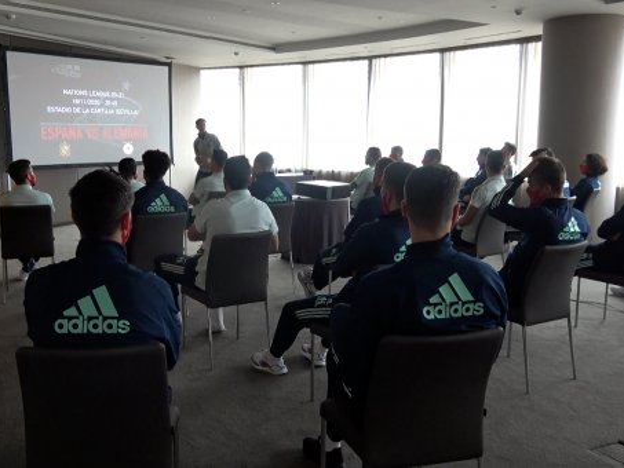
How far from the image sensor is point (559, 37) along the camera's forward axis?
25.0 ft

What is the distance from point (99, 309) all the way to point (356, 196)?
5063 mm

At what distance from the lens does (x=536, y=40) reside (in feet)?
29.7

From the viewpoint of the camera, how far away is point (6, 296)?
5271 mm

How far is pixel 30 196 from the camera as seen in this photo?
550 centimetres

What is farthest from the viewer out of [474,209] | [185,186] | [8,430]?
[185,186]

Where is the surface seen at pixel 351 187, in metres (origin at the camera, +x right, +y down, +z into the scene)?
(0.43, -0.51, 7.14)

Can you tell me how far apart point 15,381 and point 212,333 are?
1.33 metres

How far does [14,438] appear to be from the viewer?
9.35ft

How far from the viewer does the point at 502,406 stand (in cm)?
334

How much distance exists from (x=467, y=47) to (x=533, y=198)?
687 centimetres

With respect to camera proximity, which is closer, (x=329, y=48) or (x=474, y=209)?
(x=474, y=209)

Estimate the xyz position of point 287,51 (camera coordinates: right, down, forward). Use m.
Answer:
(-0.42, -3.03, 10.70)

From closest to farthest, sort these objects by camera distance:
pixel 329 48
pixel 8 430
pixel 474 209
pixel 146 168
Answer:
pixel 8 430
pixel 146 168
pixel 474 209
pixel 329 48

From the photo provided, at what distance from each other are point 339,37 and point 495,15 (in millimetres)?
3112

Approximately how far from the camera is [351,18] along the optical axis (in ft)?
27.9

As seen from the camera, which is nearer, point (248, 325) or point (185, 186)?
point (248, 325)

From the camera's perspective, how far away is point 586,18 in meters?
7.44

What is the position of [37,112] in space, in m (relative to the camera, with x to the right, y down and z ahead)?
(-3.91, -1.74, 8.98)

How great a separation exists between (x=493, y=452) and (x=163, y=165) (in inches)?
113

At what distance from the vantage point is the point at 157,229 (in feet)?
14.2

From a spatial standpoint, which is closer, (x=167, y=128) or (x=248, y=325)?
(x=248, y=325)

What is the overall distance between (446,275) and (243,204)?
7.13 ft
